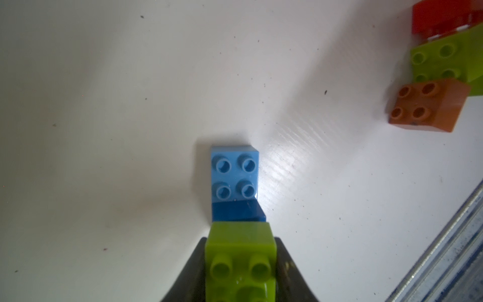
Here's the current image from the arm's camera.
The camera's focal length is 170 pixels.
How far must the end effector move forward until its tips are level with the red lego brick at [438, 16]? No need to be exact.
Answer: 8 centimetres
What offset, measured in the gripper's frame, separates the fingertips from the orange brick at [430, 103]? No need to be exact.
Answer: Right 14 centimetres, up 6 centimetres, forward 6 centimetres
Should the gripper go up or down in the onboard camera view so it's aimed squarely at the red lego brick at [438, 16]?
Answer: Up
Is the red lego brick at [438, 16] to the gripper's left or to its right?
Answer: Right
